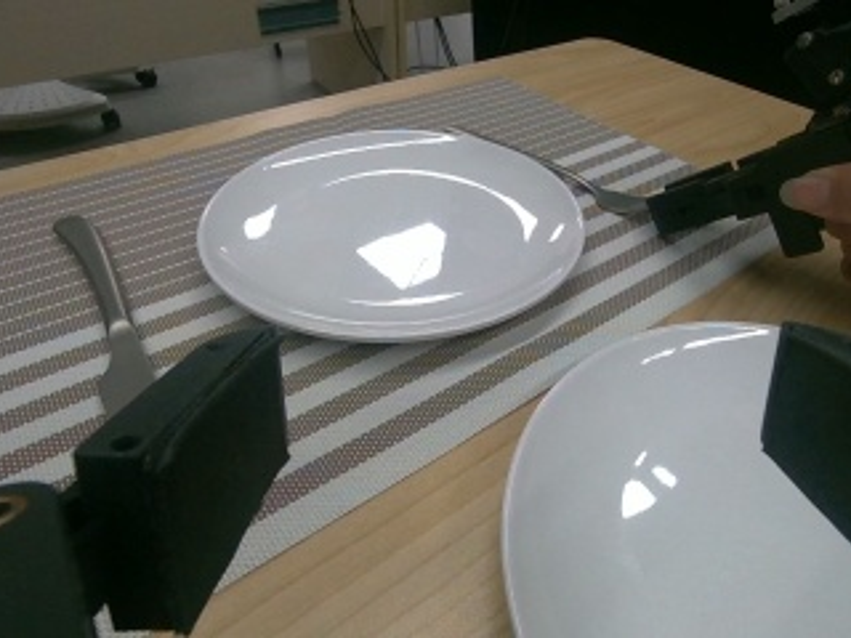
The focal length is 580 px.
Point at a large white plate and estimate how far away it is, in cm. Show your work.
Location: (386, 235)
Endpoints: (198, 235), (583, 235)
Apparent size = 583 - 198 = 385 px
Physical size ~ 19.5 cm
Depth = focal length * physical size / apparent size = 580 * 19.5 / 385 = 29.4 cm
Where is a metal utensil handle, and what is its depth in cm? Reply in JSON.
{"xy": [73, 227], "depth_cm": 30.5}
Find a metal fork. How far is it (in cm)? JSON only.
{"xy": [618, 203], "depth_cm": 35.4}
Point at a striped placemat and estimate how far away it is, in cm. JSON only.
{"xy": [3, 352], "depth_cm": 24.6}
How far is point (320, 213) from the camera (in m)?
0.328
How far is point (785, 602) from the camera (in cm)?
18.0
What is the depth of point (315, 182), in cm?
35.0
